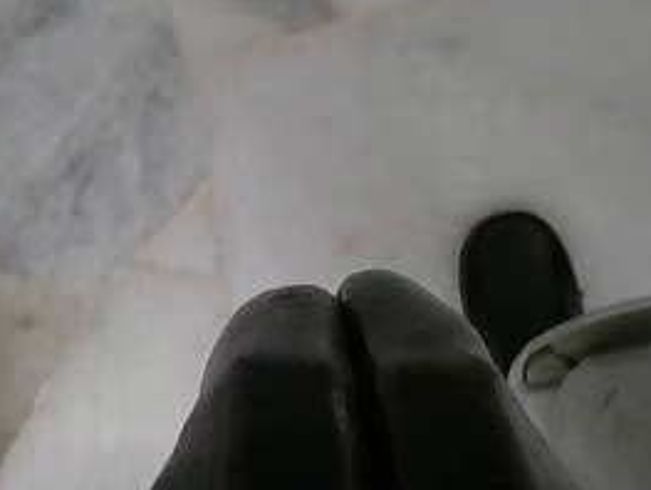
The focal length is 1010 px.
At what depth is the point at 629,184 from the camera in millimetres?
644

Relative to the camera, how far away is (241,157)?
2.204 ft

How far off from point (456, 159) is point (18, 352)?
1.109 ft

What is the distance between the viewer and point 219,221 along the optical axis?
2.228 ft

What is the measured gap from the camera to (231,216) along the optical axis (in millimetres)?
677

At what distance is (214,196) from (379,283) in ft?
1.932

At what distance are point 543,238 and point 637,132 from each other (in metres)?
0.088

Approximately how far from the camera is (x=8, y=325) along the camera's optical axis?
2.319 feet

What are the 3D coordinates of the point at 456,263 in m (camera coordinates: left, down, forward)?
(-0.084, 0.012, 0.662)

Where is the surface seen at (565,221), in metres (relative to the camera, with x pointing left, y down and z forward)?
(-0.152, -0.015, 0.651)

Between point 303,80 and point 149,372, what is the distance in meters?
0.230

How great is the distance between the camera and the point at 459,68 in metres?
0.648

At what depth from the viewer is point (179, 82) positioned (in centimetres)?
67.1

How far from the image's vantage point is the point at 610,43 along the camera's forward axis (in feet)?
2.087

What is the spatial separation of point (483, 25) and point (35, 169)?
1.048 ft

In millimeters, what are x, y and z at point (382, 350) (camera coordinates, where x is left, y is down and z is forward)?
(-4, 8, 77)

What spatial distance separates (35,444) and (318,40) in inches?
13.85

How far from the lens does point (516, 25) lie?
2.104 ft
